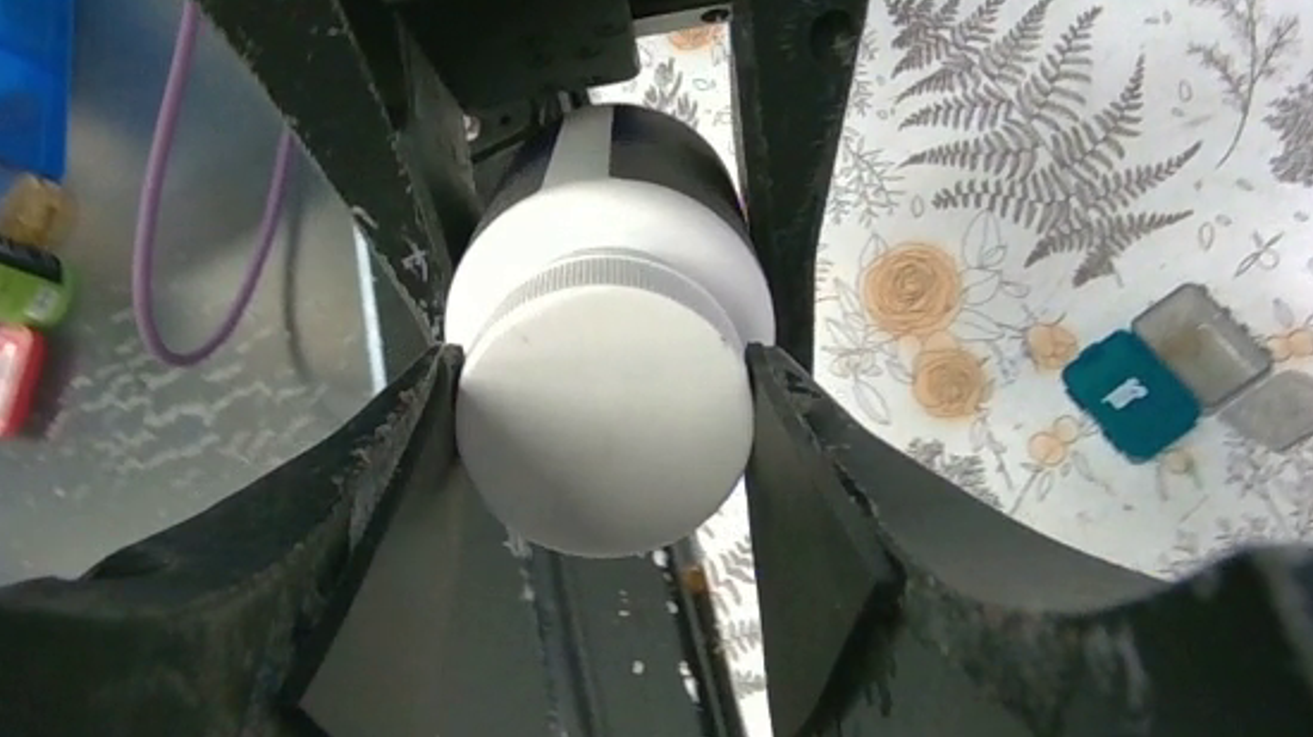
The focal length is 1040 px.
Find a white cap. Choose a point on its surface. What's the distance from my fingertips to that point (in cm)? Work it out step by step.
Where the fingertips would meet: pixel (605, 365), depth ≈ 14.9 cm
White cap: pixel (602, 406), depth ≈ 13.1 cm
Ahead = object depth − fingertip depth = 13.1 − 14.9 = -1.8 cm
Right of the fingertips ≈ 0.0 cm
Down from the fingertips ≈ 0.3 cm
Distance = √(ahead² + right² + down²) = √((-1.8)² + 0.0² + 0.3²) = 1.8 cm
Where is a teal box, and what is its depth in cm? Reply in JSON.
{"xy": [1123, 392], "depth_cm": 34.9}
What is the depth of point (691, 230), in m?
0.148
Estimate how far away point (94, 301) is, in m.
0.632
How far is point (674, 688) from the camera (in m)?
0.402
